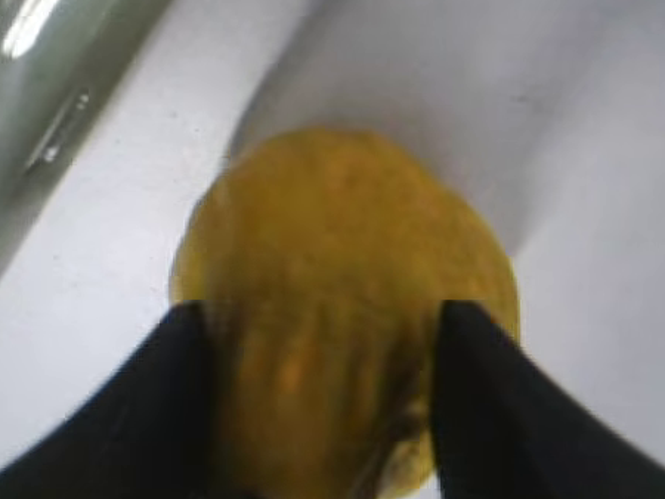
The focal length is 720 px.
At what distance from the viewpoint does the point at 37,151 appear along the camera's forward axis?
12.4 centimetres

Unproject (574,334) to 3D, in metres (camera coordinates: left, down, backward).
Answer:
(-0.064, 0.022, -0.196)

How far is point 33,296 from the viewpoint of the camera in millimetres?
198

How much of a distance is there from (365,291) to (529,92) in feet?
0.248

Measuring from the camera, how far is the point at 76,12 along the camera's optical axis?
0.350 feet

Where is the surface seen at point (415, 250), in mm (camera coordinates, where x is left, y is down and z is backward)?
(-15, 0, -127)

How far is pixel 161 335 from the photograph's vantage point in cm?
10.4

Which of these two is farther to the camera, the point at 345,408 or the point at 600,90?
the point at 600,90

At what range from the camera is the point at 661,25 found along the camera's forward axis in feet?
0.510

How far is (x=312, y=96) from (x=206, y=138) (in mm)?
28

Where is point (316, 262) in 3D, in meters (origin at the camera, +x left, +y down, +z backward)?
(0.002, 0.002, -0.116)

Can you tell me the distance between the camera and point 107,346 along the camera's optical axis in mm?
205

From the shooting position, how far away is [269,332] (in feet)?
0.357

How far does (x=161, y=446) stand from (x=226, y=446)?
0.066ft

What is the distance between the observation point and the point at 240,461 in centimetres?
10.3

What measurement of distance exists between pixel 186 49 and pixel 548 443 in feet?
0.391

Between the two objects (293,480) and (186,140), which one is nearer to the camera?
(293,480)

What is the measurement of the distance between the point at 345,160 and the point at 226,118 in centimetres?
4.8

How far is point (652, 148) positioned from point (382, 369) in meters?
0.099

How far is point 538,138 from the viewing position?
169mm

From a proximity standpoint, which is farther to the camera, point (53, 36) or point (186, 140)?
point (186, 140)
